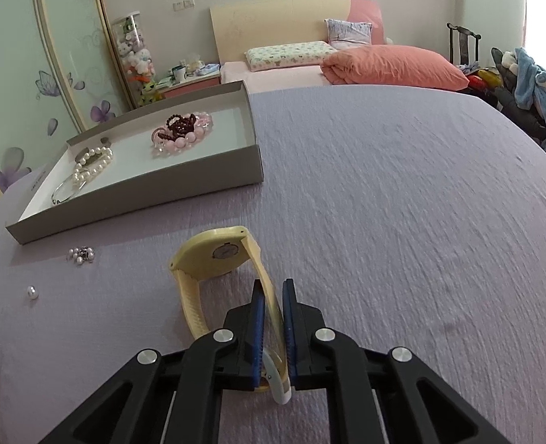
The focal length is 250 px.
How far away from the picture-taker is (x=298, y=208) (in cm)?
17.9

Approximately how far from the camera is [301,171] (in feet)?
0.680

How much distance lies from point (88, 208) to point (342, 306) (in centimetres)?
22.1

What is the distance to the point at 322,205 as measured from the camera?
7.00 inches

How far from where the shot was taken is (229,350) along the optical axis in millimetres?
68

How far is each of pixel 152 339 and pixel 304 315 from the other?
96 mm

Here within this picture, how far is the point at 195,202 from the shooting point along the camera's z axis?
0.195 meters

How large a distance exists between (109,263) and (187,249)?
0.335ft

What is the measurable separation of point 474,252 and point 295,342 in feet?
0.493

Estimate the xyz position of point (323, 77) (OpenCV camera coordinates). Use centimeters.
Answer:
(30.0, -85.6, 127.5)

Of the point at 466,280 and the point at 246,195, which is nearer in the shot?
the point at 466,280

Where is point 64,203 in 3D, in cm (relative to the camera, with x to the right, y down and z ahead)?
(-19.2, -1.8, 16.9)

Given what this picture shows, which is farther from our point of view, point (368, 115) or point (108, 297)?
point (368, 115)

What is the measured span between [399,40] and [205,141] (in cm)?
265.7

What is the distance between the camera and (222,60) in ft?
5.638

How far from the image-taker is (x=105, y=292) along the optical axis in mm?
145

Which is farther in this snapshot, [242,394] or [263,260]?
[263,260]

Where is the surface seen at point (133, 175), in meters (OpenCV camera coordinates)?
(-0.153, -0.052, 0.239)

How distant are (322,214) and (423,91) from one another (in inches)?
14.69

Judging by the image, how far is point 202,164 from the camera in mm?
174

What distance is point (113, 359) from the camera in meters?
0.112

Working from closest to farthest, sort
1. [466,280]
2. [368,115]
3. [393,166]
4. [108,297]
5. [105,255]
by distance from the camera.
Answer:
[466,280]
[108,297]
[105,255]
[393,166]
[368,115]

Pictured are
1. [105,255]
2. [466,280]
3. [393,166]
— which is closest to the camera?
[466,280]
